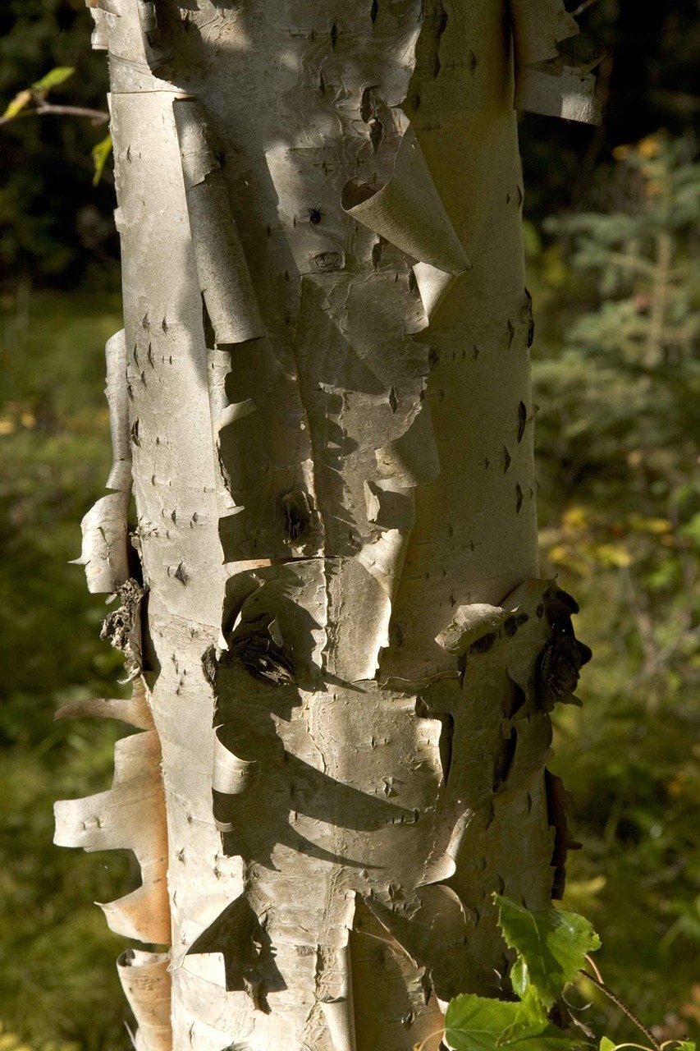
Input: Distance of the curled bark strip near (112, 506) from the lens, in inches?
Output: 26.3 in.
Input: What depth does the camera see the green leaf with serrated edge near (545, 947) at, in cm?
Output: 56.6 cm.
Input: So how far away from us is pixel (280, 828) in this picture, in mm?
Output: 610 mm.
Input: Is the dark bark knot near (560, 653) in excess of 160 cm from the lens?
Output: No.
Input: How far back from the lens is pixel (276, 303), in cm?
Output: 55.4 cm.
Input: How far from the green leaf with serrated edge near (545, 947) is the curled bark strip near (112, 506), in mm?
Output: 273 mm.
